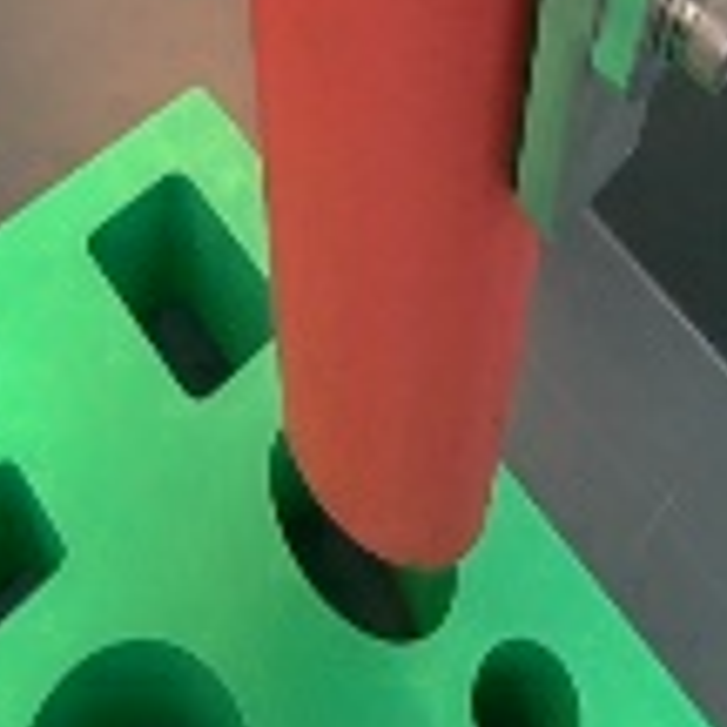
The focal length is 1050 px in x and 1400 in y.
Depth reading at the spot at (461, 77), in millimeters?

Depth: 132 mm.

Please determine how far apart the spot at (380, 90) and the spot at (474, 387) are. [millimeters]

57 mm

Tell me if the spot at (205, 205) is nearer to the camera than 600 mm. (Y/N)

Y

